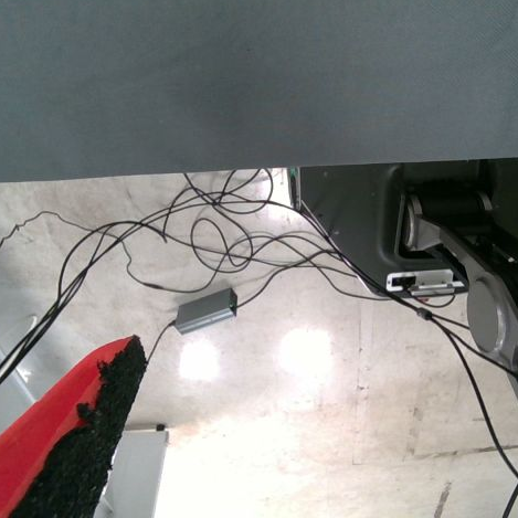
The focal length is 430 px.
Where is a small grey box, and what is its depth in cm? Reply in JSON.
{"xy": [218, 307], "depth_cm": 140.7}
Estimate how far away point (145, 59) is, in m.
0.199
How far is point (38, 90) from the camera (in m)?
0.204
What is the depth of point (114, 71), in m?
0.201
